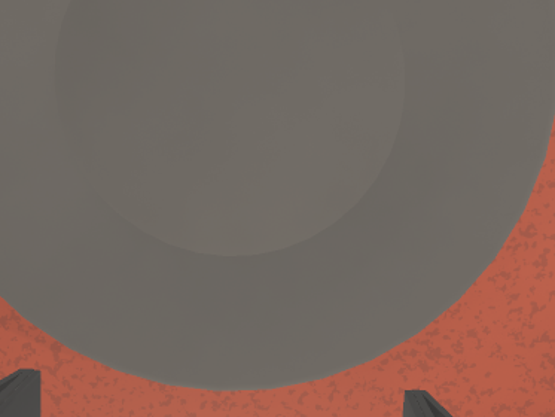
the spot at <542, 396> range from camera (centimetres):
24
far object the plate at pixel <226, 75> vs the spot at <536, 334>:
spot at <536, 334>
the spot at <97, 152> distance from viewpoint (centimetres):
21
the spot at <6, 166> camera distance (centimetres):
20
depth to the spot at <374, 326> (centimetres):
21
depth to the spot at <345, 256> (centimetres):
21
